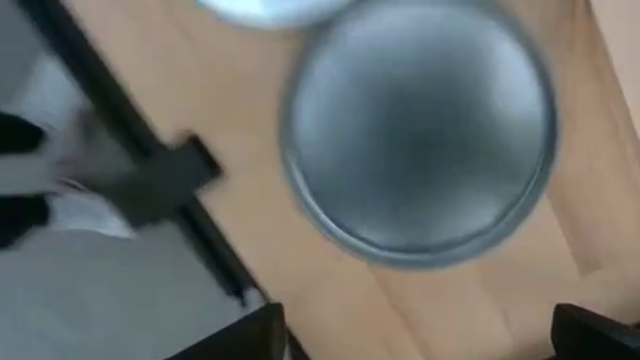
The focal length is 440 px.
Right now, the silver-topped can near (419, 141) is 4.3 centimetres from the gripper tips.
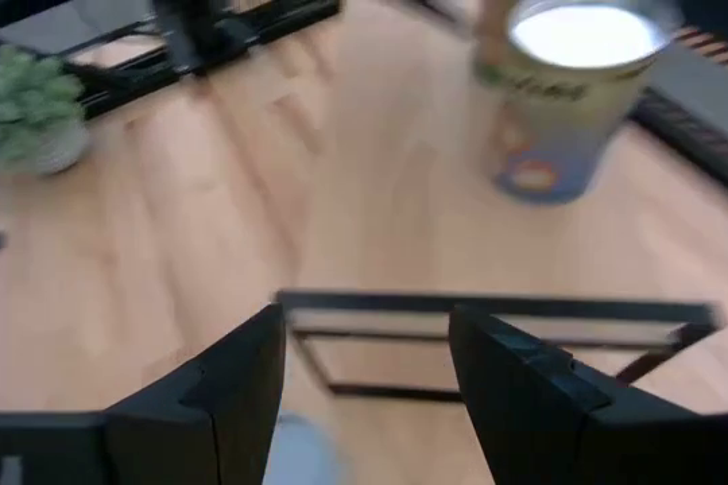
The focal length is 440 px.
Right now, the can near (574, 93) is 16.4 centimetres from the gripper tips.
